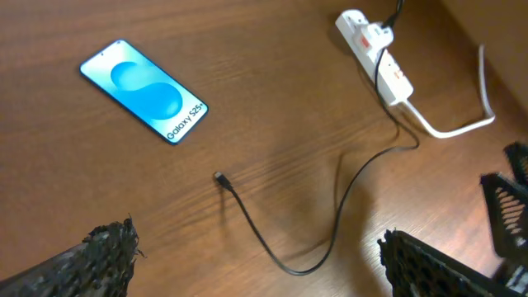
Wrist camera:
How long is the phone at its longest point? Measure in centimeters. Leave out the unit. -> 16.0
